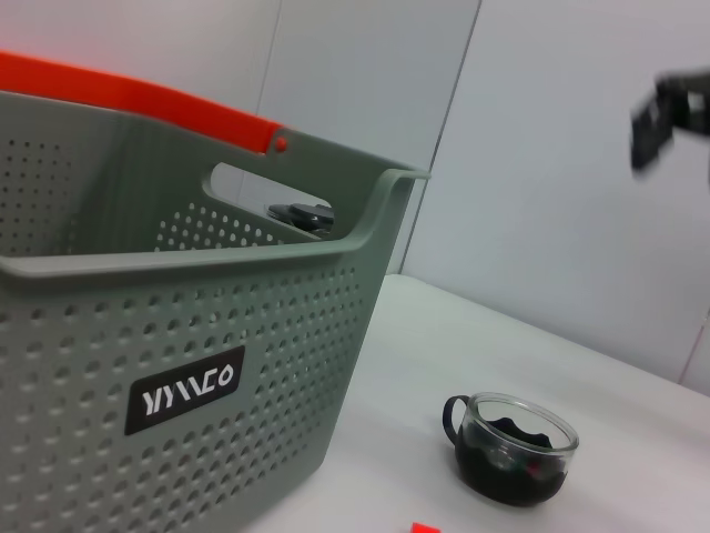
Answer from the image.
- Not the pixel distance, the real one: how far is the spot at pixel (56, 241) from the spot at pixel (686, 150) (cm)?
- 69.9cm
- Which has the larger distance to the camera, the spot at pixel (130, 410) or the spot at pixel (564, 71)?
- the spot at pixel (564, 71)
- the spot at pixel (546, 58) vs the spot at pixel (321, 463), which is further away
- the spot at pixel (546, 58)
